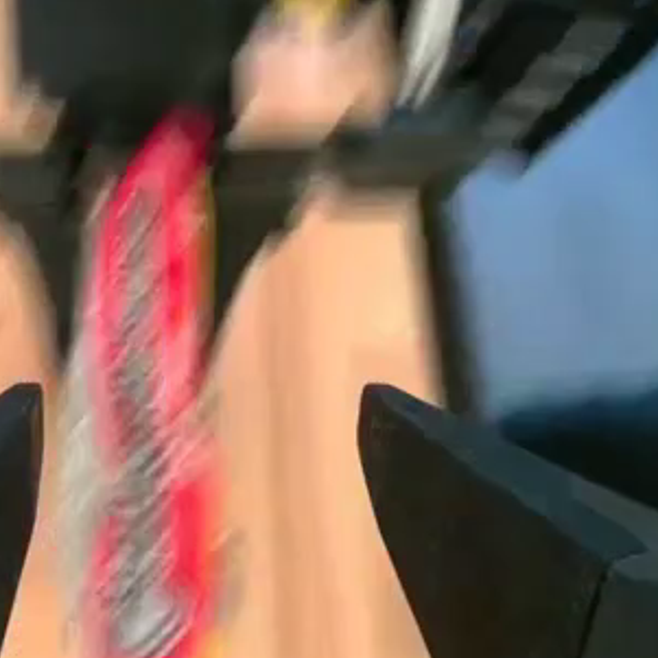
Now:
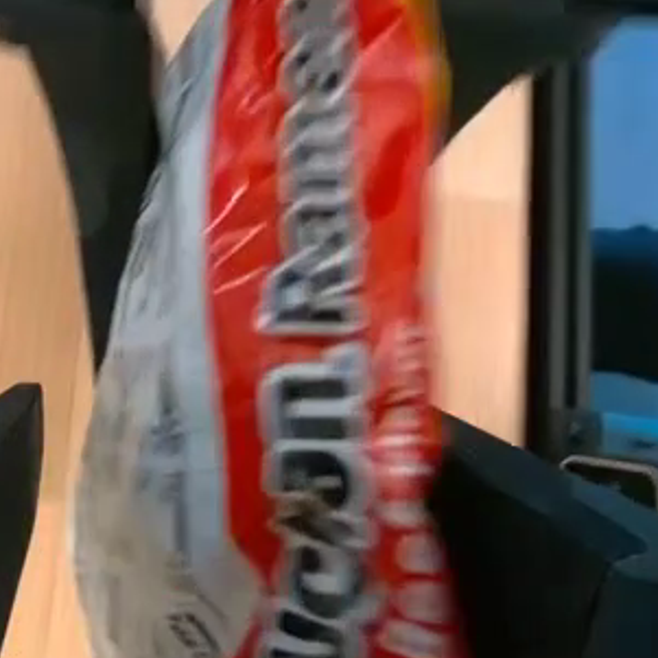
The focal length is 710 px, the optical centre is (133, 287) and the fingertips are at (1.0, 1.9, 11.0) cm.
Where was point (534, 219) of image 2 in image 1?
[442, 360]
